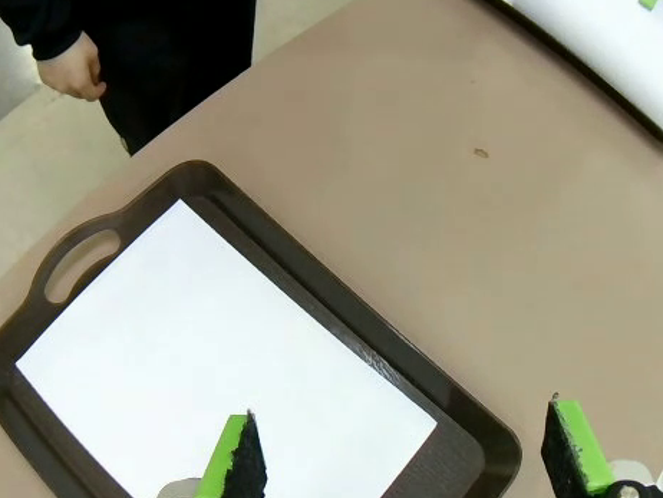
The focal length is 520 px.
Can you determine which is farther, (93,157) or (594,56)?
(93,157)

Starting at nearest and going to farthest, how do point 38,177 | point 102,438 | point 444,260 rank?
point 102,438
point 444,260
point 38,177

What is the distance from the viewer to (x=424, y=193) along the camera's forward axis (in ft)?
1.679

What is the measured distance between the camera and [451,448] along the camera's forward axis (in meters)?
0.404

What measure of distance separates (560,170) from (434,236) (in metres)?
0.176

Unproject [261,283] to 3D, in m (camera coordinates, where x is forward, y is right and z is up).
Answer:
(0.439, -0.059, -0.029)

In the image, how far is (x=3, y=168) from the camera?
1320mm

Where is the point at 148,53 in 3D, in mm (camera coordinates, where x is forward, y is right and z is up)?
(621, -241, 254)

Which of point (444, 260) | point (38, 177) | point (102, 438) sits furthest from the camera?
point (38, 177)

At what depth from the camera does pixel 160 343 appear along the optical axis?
1.311ft

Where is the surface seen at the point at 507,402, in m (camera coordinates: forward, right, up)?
(0.445, 0.160, -0.141)

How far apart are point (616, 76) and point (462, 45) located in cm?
19.6

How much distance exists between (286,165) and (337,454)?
27.4cm

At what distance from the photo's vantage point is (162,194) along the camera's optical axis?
1.476ft

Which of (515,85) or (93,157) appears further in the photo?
(93,157)

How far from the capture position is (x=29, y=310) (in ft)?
1.263

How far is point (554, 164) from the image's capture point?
0.539 metres

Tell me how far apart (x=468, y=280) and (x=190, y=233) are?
0.263 metres

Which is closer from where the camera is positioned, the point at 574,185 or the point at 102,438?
the point at 102,438

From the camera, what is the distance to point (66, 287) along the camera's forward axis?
402 millimetres

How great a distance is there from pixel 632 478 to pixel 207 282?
37.6 centimetres

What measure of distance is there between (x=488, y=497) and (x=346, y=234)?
0.877ft

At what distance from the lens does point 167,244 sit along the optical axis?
437 mm
